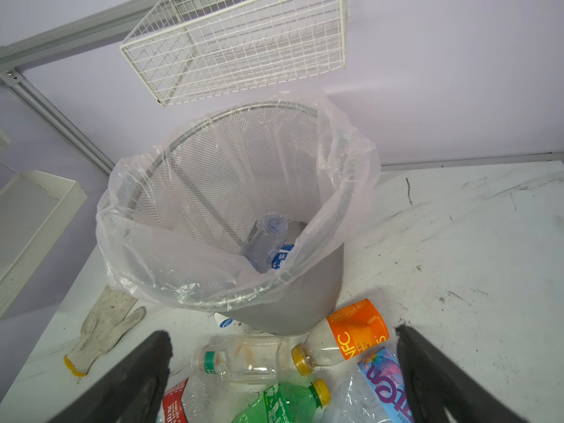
The bin at (x=294, y=311) from the point at (x=458, y=19), distance?
A. 28.5 centimeters
B. 46.0 centimeters
B. 46.0 centimeters

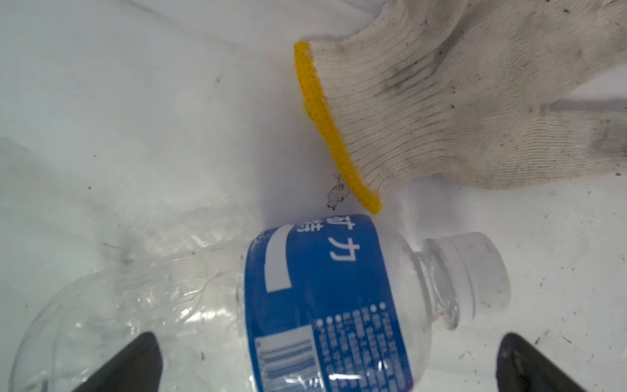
The point at (x=524, y=349) from the single blue-labelled bottle at (x=317, y=278), distance?
A. 11.7 centimeters
B. 5.7 centimeters
B. 5.7 centimeters

